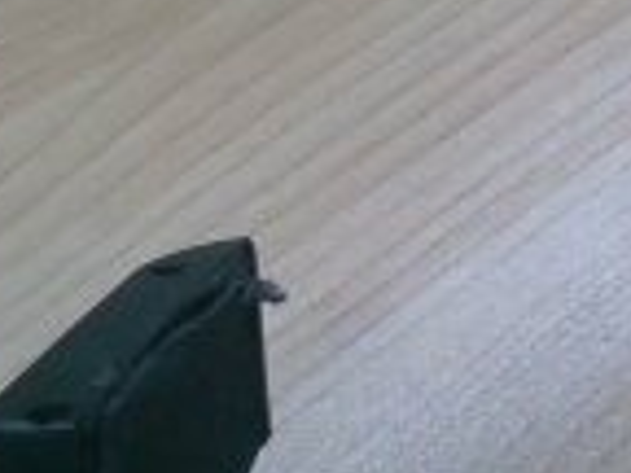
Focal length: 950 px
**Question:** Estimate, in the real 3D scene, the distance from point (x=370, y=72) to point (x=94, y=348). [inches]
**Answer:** approx. 3.8 inches

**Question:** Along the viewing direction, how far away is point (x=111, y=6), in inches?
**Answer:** approx. 7.5 inches

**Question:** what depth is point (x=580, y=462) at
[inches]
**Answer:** approx. 4.7 inches

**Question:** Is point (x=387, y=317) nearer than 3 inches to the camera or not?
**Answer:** no

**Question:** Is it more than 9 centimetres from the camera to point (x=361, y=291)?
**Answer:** yes

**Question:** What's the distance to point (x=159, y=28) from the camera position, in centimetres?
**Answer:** approx. 18.3 centimetres

